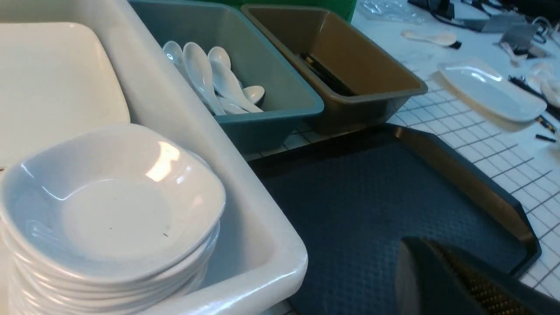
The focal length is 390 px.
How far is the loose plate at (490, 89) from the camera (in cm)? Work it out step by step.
Physical size: about 23.7 cm
Opposite edges: (446, 62), (534, 118)
Apparent size = sqrt((534 - 446)^2 + (118 - 62)^2) = 104 px
Distance = focal length * physical size / apparent size = 390 * 23.7 / 104 = 88.9 cm
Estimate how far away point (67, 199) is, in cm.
27.1
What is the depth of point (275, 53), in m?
0.603
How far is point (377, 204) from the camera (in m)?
0.530
